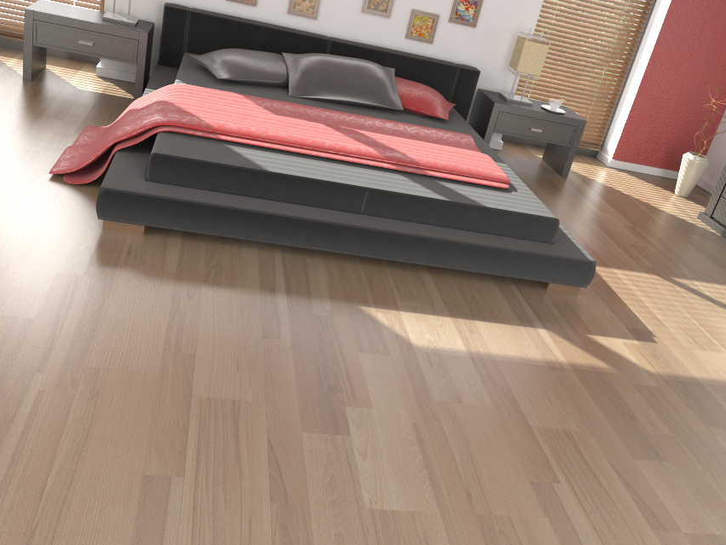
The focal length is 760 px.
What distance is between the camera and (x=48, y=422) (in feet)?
6.53

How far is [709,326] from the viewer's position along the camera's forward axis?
11.7 ft

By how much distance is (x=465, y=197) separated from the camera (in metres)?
3.48

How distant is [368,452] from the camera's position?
2.16 m

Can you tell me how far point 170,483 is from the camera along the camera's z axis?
74.4 inches

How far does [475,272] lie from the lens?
3.39 m

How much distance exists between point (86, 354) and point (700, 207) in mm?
4700

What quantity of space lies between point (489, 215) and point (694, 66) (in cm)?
335

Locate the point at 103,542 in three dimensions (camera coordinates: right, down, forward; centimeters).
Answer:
(-57, 60, 168)

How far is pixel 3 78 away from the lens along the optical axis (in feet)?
15.0

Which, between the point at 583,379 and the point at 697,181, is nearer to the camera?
the point at 583,379

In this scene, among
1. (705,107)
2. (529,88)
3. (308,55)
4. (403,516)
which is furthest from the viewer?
(529,88)

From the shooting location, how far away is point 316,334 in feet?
8.83

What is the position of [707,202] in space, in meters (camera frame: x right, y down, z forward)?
(2.62, -0.53, 5.72)

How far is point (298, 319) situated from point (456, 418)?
70cm

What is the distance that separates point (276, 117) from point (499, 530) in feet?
8.06

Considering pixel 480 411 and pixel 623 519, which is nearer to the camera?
pixel 623 519

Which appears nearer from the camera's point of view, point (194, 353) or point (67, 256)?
point (194, 353)

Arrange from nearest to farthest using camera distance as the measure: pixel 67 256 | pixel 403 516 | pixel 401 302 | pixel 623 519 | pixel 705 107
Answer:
pixel 403 516, pixel 623 519, pixel 67 256, pixel 401 302, pixel 705 107

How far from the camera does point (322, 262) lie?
3.24 metres

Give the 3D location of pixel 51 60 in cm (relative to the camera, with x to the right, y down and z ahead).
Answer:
(-212, -144, 518)

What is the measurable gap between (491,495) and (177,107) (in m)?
2.36

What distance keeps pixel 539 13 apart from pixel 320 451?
420 centimetres
